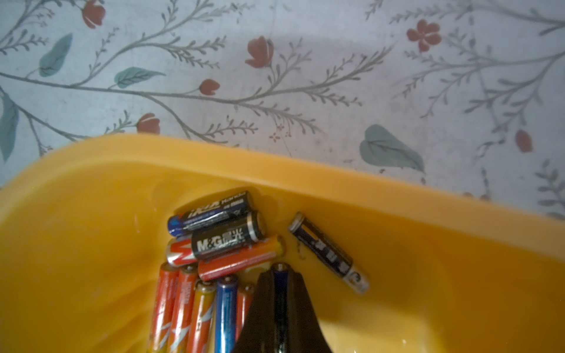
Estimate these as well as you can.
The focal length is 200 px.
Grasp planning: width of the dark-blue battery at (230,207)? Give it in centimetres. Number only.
1.0
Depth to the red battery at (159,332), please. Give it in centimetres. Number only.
10.0
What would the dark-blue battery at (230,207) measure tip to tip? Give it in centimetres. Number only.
4.4
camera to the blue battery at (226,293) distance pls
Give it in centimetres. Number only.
9.7
